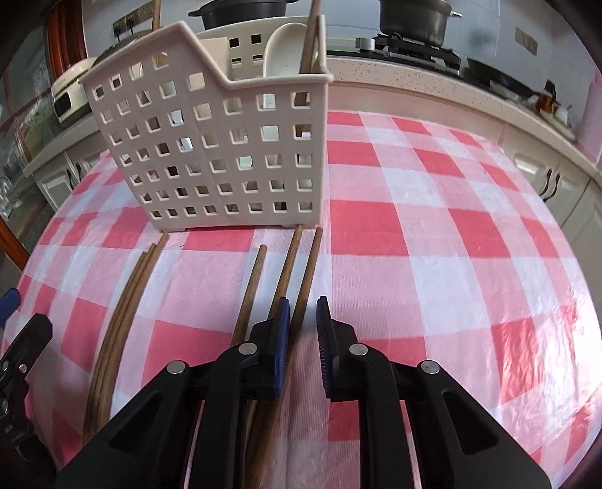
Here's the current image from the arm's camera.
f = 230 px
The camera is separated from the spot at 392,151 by 0.25 meters.
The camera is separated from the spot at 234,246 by 0.16 meters.
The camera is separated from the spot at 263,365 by 0.07 meters.
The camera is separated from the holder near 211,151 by 0.12 meters.
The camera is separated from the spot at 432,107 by 0.31 meters.
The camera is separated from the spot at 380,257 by 0.15 meters.
